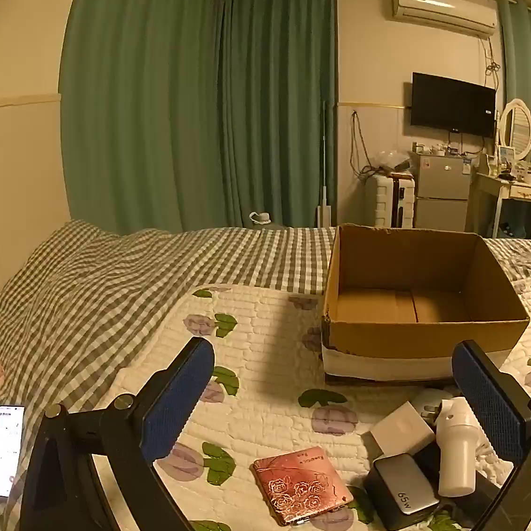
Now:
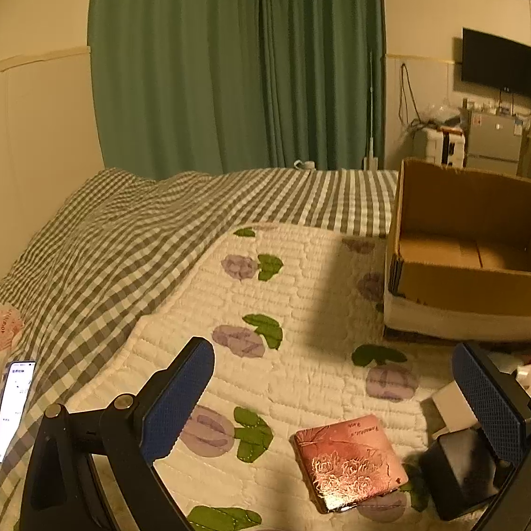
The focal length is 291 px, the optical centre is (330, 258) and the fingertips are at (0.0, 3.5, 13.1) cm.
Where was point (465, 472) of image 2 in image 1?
[402, 489]
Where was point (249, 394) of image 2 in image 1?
[213, 432]
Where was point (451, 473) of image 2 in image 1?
[388, 491]
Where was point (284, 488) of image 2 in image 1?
[248, 506]
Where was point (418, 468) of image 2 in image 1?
[363, 489]
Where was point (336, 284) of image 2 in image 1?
[283, 339]
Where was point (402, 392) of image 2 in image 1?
[344, 427]
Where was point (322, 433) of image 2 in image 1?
[275, 461]
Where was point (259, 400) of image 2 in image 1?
[222, 437]
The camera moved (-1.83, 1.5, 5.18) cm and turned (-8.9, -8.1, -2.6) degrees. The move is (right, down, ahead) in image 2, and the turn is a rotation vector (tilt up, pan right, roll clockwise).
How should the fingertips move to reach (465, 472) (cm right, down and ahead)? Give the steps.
Same point in image 1: (402, 489)
Lens distortion: too large to triangulate
Estimated depth ~ 14.5 cm
Right of the camera ~ 9.4 cm
Down from the camera ~ 14.9 cm
Offset = (right, down, depth) - fingertips = (9.4, 14.9, 14.5) - (0.0, 3.5, 13.1) = (9.4, 11.4, 1.4) cm
Between the fingers? no
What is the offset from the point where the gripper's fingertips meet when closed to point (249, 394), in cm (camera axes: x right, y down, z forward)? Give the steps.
Same point in image 1: (213, 432)
Lens distortion: too large to triangulate
Estimated depth ~ 20.6 cm
Right of the camera ~ -6.4 cm
Down from the camera ~ 10.8 cm
Offset = (right, down, depth) - fingertips = (-6.4, 10.8, 20.6) - (0.0, 3.5, 13.1) = (-6.4, 7.3, 7.5) cm
Between the fingers? no
